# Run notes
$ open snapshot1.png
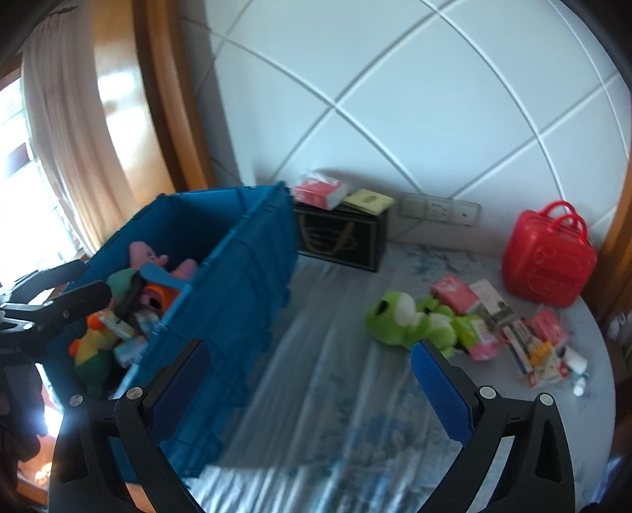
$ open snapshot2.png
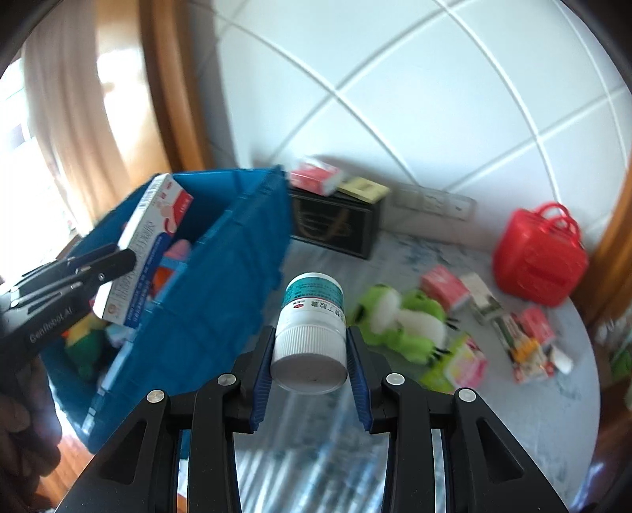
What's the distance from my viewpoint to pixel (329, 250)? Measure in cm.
73.2
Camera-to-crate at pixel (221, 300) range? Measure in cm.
32.7
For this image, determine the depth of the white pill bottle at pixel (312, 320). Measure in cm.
10.2
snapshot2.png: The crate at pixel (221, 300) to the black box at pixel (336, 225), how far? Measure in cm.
41.3
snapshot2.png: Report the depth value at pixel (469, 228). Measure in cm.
66.9
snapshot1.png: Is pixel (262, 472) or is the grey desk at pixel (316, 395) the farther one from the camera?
grey desk at pixel (316, 395)
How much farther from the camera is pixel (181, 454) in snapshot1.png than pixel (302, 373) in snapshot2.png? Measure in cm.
12.6
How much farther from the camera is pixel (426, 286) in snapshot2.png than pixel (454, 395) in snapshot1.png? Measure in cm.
50.2
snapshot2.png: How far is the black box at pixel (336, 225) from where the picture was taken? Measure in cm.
65.2
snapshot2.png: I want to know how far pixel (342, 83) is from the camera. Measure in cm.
50.7
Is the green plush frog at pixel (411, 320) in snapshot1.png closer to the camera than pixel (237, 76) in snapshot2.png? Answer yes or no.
Yes.
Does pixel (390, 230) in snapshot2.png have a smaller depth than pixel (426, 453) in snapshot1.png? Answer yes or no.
No.
